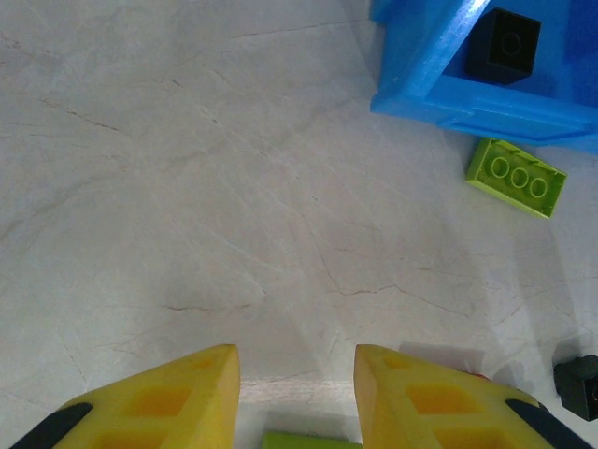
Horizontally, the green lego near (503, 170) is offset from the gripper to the right.
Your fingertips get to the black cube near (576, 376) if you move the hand 190 mm right, 127 mm down and 107 mm forward.
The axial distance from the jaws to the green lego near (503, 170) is 155 mm.
